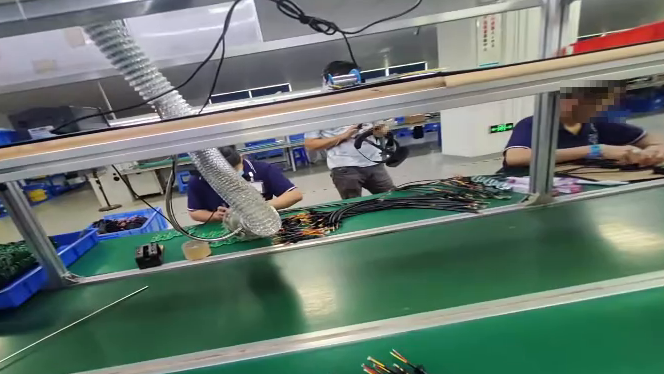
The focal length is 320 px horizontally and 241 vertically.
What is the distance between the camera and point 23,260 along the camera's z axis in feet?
2.869

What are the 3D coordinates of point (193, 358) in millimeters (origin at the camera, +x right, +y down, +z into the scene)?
(-237, 394, 493)

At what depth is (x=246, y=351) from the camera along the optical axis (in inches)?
20.39

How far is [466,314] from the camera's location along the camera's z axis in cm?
57.9

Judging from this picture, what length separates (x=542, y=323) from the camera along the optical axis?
54.4 cm

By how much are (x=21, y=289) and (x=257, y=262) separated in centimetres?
69.1

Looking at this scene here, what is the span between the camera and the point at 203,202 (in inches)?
54.56

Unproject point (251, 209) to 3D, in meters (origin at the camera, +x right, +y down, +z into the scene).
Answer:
(-0.195, 0.070, 0.741)

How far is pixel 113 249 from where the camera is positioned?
1086 millimetres

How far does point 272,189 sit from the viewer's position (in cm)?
144.9

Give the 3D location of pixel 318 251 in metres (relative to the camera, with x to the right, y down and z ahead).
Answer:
(-0.044, 0.255, 0.942)

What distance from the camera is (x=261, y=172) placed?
1427 mm

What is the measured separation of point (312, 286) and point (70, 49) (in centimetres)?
99.0

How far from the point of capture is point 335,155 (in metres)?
1.968
